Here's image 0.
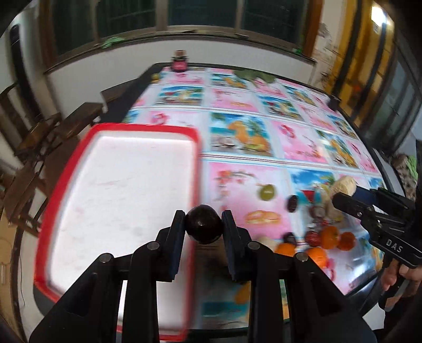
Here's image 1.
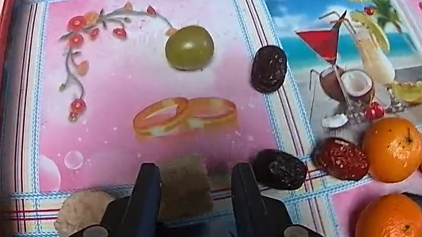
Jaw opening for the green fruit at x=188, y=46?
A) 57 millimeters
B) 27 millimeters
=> B) 27 millimeters
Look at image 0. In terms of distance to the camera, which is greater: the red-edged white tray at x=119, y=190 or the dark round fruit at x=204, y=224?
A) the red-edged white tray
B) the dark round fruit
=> A) the red-edged white tray
